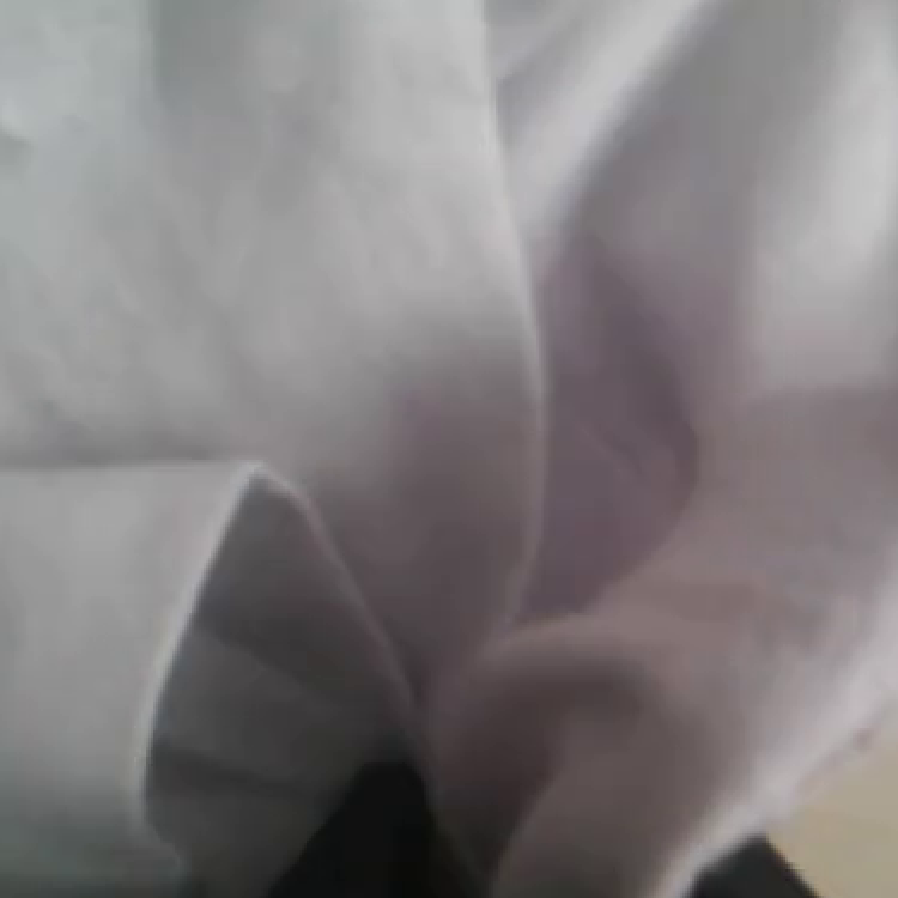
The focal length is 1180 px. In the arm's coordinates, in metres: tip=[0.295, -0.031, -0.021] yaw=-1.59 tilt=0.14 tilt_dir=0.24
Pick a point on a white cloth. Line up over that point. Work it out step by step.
White cloth: at (247, 290)
Where the gripper would land: (527, 841)
Offset right in the picture ≈ -0.026 m
Offset up in the picture ≈ 0.054 m
Picture right, in the arm's axes = (cos(yaw), sin(yaw)) = (cos(-1.59), sin(-1.59)) = (-0.019, -1.000)
Picture up, in the arm's axes = (-sin(yaw), cos(yaw)) = (1.000, -0.019)
Move = offset right × picture right + offset up × picture up = -0.026 × (-0.019, -1.000) + 0.054 × (1.000, -0.019) = (0.054, 0.025) m
Target = tip + move = (0.295, -0.031) + (0.054, 0.025) = (0.349, -0.006) m
Length of the move = √(0.054² + 0.025²) = 0.060 m
Lined up before the move (within 0.02 m)? 0.060 ≥ 0.02, so no
